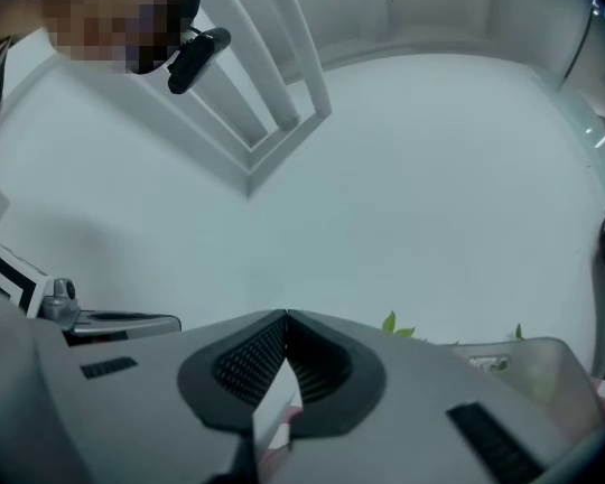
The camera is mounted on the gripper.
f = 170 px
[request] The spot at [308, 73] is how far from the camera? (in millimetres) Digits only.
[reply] 586
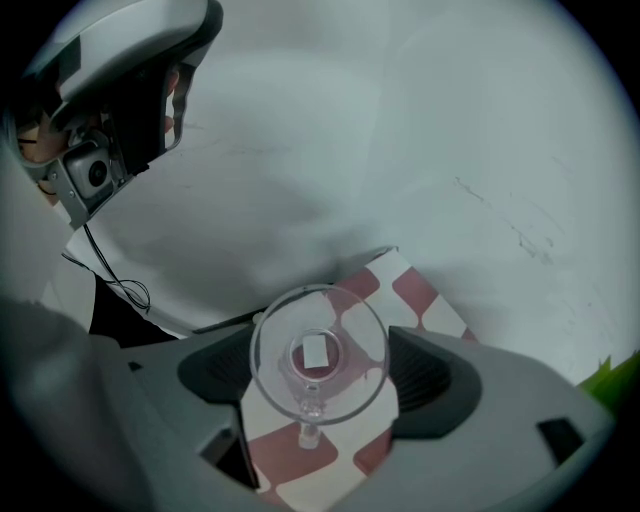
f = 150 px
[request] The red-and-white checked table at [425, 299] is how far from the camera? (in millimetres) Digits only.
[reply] 188
